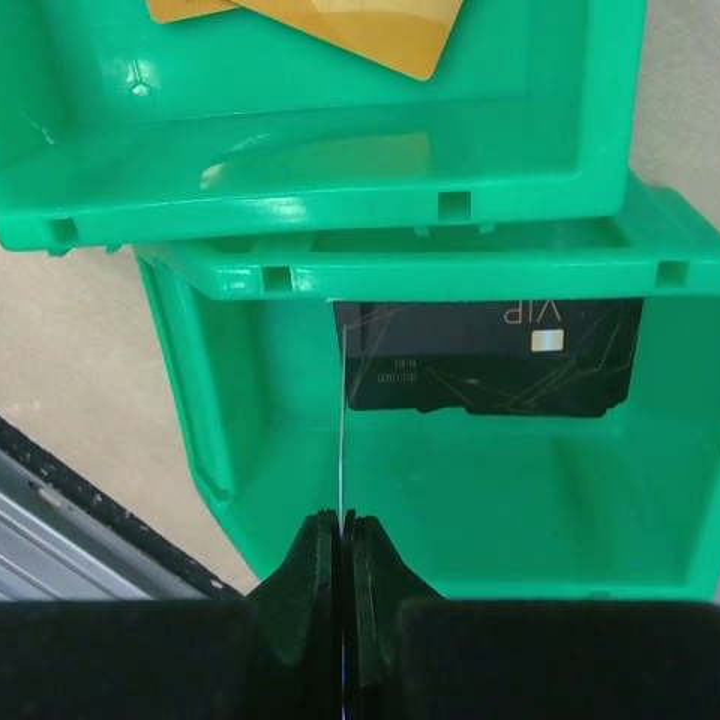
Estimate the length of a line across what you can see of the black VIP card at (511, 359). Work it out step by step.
Actual size ≈ 10.7 cm
Endpoints: (345, 363), (633, 357)
Apparent size = √((633 − 345)² + (363 − 357)²) = 288 px
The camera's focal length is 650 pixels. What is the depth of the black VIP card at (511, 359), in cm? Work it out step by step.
Distance = focal length × actual size ÷ apparent size = 650 × 10.7 ÷ 288 = 24.1 cm
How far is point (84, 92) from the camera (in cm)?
20.5
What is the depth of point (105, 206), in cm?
14.7
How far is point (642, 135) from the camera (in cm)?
20.4
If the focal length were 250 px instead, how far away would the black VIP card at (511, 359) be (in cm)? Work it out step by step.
Distance = focal length × actual size ÷ apparent size = 250 × 10.7 ÷ 288 = 9.3 cm
